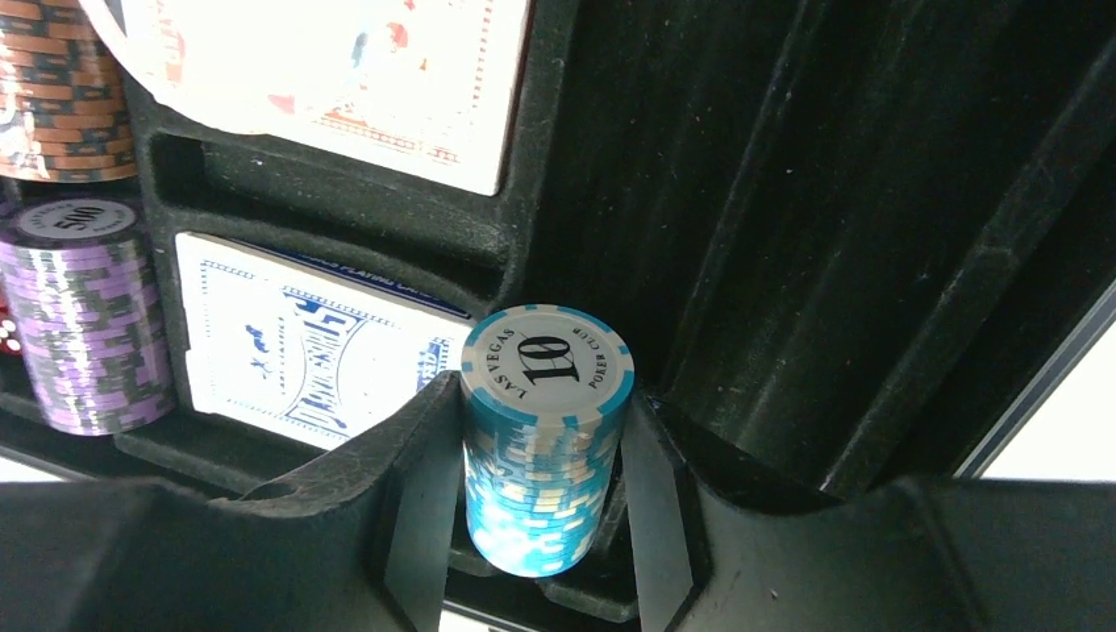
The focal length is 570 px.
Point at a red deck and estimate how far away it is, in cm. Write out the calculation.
Position in the image: (355, 67)
Edge pixels: (153, 98), (512, 98)
Span in the image = 512 - 153 = 359 px
Physical span ≈ 8.3 cm
Depth = focal length × physical span / span in the image = 570 × 8.3 / 359 = 13.2 cm
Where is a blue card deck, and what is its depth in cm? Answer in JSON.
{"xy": [309, 348], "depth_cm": 16.9}
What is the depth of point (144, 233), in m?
0.163
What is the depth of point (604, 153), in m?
0.133
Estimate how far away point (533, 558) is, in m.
0.152
